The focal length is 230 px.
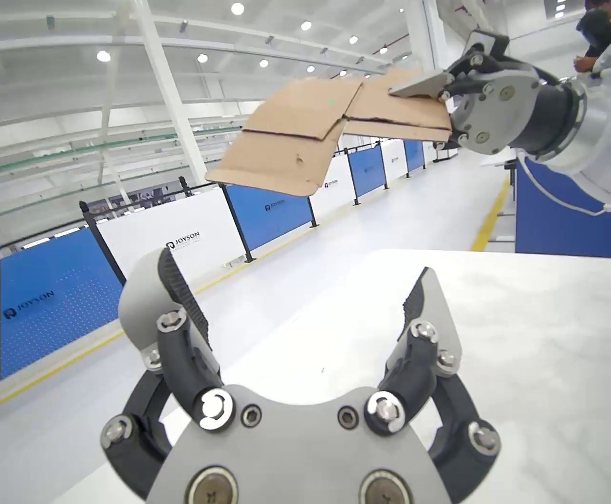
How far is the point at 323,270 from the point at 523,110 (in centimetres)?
214.7

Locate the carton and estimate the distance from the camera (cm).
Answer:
(305,134), 19.1 cm

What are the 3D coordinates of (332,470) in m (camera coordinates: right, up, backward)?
(0.008, -0.049, -0.050)

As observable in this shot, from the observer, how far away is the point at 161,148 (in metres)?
4.846

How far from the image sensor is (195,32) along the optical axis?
3.373 metres

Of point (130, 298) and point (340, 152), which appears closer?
point (130, 298)

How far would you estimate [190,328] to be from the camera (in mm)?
84

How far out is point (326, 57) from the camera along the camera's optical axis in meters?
5.162

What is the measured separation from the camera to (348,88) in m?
0.217

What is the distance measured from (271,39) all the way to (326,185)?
2974mm

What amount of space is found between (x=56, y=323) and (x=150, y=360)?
9.297 feet

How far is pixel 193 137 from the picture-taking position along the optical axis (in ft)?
9.327

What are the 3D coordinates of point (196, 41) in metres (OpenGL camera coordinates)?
(-1.606, 3.439, -3.391)

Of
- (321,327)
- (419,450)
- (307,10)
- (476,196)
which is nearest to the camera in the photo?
(419,450)

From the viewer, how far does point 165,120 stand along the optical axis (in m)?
4.670

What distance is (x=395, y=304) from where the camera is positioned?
424 millimetres

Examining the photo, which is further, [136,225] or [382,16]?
[382,16]

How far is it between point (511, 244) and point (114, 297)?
3652 millimetres
